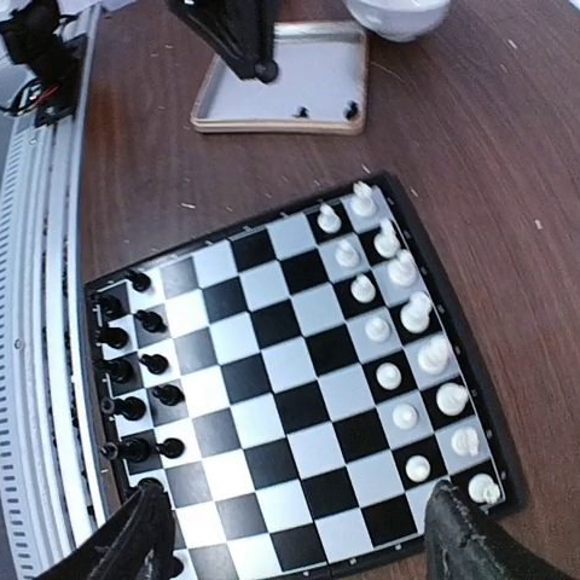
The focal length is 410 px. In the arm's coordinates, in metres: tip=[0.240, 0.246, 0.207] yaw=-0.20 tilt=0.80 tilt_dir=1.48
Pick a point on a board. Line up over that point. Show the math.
Board: pixel (288, 486)
Spot straight below the gripper: (326, 468)
Offset right in the picture: about -0.026 m
Offset up in the picture: about -0.012 m
Picture right, in the arm's axes = (cos(yaw), sin(yaw)) = (cos(-0.20), sin(-0.20)) = (0.980, -0.199)
Picture up, in the arm's axes = (-sin(yaw), cos(yaw)) = (0.199, 0.980)
Move = offset right * picture right + offset up * picture up = -0.026 * (0.980, -0.199) + (-0.012) * (0.199, 0.980) = (-0.028, -0.007) m
Goal = tip + move = (0.240, 0.246) + (-0.028, -0.007) = (0.212, 0.239) m
Distance to move = sqrt((-0.028)^2 + (-0.007)^2) = 0.029 m
Already lined up (within 0.02 m)? 0.029 >= 0.02, so no
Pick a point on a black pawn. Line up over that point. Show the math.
Black pawn: pixel (129, 407)
Spot straight below the gripper: (326, 468)
Offset right in the picture: about -0.143 m
Offset up in the picture: about 0.040 m
Picture right, in the arm's axes = (cos(yaw), sin(yaw)) = (cos(-0.20), sin(-0.20)) = (0.980, -0.199)
Picture up, in the arm's axes = (-sin(yaw), cos(yaw)) = (0.199, 0.980)
Move = offset right * picture right + offset up * picture up = -0.143 * (0.980, -0.199) + 0.040 * (0.199, 0.980) = (-0.132, 0.068) m
Goal = tip + move = (0.240, 0.246) + (-0.132, 0.068) = (0.108, 0.314) m
Distance to move = sqrt((-0.132)^2 + 0.068^2) = 0.148 m
Already lined up (within 0.02 m)? 0.148 >= 0.02, so no
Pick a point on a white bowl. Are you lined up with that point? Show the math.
White bowl: pixel (400, 21)
Spot straight below the gripper: (326, 468)
Offset right in the picture: about 0.100 m
Offset up in the picture: about 0.398 m
Picture right, in the arm's axes = (cos(yaw), sin(yaw)) = (cos(-0.20), sin(-0.20)) = (0.980, -0.199)
Picture up, in the arm's axes = (-sin(yaw), cos(yaw)) = (0.199, 0.980)
Move = offset right * picture right + offset up * picture up = 0.100 * (0.980, -0.199) + 0.398 * (0.199, 0.980) = (0.177, 0.370) m
Goal = tip + move = (0.240, 0.246) + (0.177, 0.370) = (0.417, 0.616) m
Distance to move = sqrt(0.177^2 + 0.370^2) = 0.410 m
Lined up (within 0.02 m)? 0.410 >= 0.02, so no
